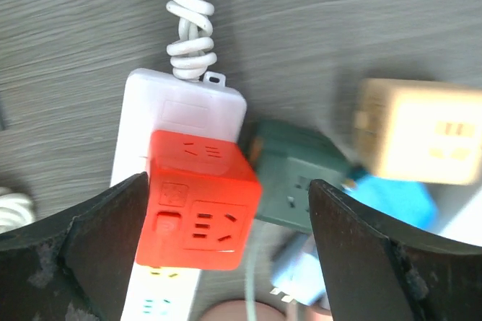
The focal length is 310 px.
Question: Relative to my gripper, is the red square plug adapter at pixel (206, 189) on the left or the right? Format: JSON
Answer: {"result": "left"}

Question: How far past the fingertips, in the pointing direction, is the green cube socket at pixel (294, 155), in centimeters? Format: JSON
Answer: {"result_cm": 3.5}

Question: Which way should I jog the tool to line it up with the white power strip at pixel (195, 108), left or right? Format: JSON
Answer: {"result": "left"}

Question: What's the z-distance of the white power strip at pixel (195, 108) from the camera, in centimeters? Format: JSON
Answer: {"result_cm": 19.0}

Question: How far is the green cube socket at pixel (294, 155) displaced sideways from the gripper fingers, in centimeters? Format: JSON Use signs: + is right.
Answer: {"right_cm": 3.9}

